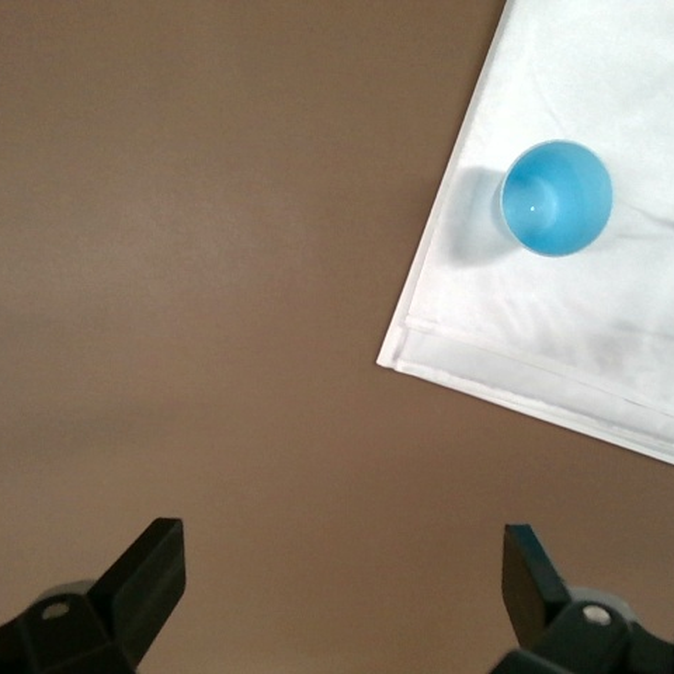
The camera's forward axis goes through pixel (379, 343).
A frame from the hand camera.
- Report the 3D vector pointing from the gripper's fingertips to the blue cup. Axes: x forward, y right, z down. Units: millimetres.
= (264, 152, -186)
